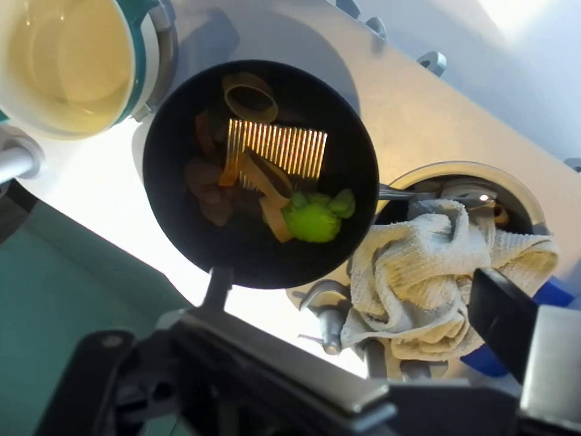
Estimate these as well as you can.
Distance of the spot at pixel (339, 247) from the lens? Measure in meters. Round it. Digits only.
0.34

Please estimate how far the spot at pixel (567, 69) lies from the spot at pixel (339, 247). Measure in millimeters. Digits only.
649

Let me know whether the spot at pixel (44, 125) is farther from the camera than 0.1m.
Yep.

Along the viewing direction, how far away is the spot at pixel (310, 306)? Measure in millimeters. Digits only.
442

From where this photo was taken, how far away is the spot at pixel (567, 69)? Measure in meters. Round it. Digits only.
0.76

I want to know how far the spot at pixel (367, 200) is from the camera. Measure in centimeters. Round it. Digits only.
33

